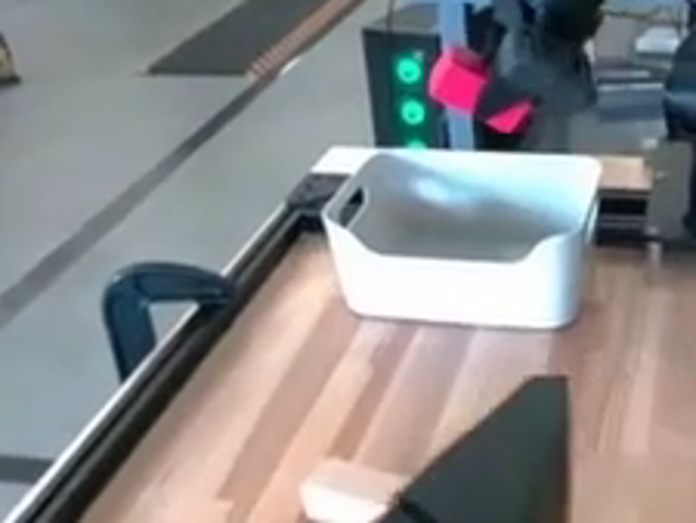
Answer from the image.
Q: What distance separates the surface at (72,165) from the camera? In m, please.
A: 3.363 metres
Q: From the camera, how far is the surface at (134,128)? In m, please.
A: 3.564 metres
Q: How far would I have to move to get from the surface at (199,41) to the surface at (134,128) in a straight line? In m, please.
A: 0.881 metres
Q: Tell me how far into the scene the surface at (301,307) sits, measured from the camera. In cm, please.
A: 80.1 centimetres
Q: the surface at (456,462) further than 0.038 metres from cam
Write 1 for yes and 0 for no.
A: 1
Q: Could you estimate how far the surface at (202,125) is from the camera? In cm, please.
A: 352.1 centimetres
